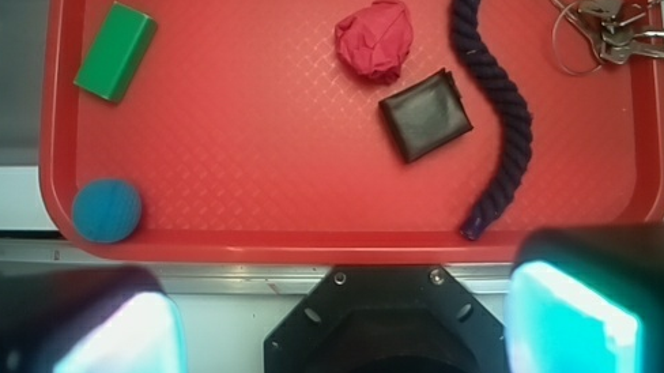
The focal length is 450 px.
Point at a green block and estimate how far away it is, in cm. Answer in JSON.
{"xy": [114, 49], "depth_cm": 28.6}
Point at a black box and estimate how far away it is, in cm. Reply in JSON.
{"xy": [426, 116], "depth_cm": 27.8}
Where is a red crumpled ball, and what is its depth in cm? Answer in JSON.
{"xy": [377, 38], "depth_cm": 27.5}
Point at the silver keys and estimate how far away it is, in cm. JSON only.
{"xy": [615, 29], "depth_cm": 29.4}
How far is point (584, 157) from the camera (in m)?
0.295
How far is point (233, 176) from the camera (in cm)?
29.1
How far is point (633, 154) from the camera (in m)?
0.296
